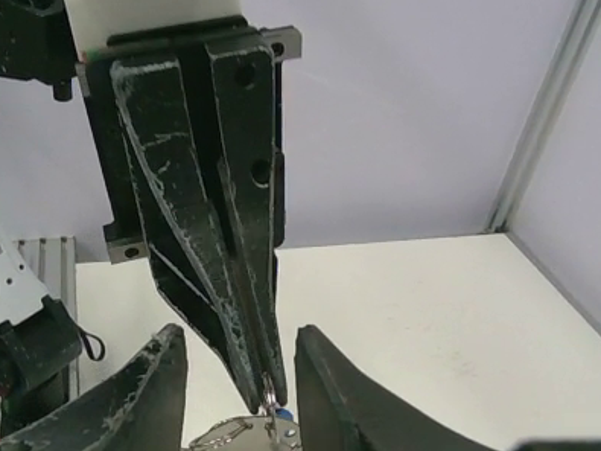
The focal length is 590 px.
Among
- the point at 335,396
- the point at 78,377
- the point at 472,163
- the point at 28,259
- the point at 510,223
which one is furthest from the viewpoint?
the point at 510,223

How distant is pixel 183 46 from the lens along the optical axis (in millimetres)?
192

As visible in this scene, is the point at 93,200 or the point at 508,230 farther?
the point at 508,230

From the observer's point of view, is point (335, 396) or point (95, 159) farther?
point (95, 159)

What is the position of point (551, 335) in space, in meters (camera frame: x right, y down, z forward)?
(0.341, 0.152, 0.829)

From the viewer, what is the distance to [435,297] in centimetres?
86.1

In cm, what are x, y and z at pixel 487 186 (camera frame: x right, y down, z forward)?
(31.6, -6.4, 104.5)

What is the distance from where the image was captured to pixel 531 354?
0.791 m

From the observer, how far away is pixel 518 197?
104.4 centimetres

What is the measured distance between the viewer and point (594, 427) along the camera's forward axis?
2.308 ft

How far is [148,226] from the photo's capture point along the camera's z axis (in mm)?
221

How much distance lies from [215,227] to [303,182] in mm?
730

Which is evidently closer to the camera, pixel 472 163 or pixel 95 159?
pixel 95 159

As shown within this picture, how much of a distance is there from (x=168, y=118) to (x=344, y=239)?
841 mm

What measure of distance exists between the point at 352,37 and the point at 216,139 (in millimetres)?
655

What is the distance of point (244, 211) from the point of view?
0.656 feet

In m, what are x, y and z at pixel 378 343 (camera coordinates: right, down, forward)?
(0.099, 0.152, 0.766)

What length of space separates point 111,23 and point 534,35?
83.5 cm

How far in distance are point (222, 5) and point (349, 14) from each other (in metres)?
0.628

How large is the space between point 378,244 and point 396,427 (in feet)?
2.866

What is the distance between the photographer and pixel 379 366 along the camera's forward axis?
733 mm

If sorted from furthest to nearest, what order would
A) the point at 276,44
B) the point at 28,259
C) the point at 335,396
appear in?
1. the point at 28,259
2. the point at 276,44
3. the point at 335,396

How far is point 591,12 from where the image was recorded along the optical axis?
2.876ft
